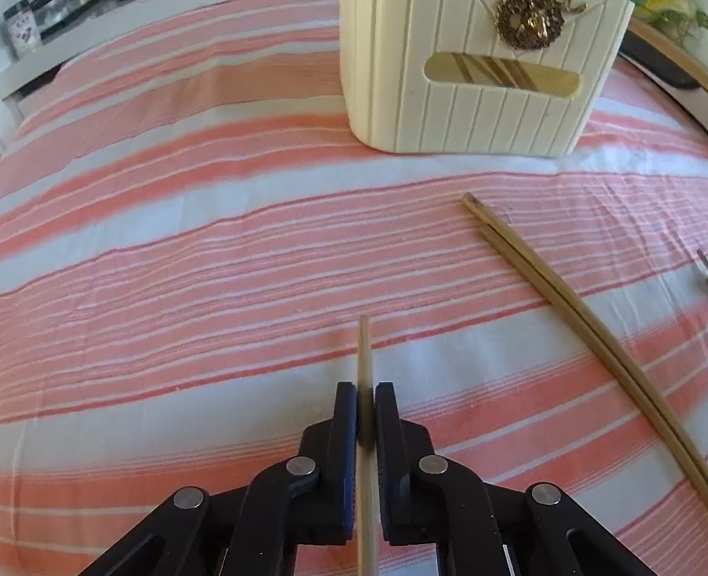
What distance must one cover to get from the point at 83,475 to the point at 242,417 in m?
0.080

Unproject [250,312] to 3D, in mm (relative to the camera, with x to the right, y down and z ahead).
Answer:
(-43, 10, 146)

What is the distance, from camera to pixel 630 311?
0.488ft

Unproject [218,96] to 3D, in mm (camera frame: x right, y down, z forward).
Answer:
(-102, -144, 234)

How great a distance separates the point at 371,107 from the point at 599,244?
148mm

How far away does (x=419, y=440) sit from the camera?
91 mm

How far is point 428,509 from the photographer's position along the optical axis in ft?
0.223

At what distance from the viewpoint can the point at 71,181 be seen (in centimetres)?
19.2

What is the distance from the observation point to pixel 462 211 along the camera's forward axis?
17.4 cm

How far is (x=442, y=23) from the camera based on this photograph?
13.2 centimetres

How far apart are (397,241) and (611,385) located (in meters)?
0.120

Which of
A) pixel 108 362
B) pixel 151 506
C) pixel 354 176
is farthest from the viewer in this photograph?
pixel 354 176

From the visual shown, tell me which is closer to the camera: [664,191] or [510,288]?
[510,288]

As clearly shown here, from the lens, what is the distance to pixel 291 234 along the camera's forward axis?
0.547 ft

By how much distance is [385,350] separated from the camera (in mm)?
139

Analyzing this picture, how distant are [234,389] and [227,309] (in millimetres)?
35

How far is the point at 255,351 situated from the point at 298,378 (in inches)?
0.81

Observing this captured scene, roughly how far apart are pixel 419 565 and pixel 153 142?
0.898 feet

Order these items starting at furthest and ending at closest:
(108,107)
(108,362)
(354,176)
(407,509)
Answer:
(108,107)
(354,176)
(108,362)
(407,509)

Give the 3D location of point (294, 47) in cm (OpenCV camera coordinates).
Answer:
(-5.6, -22.6, 28.4)

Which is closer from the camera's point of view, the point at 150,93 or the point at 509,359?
the point at 509,359

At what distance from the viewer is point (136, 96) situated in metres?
0.250

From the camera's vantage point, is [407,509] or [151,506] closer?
[407,509]
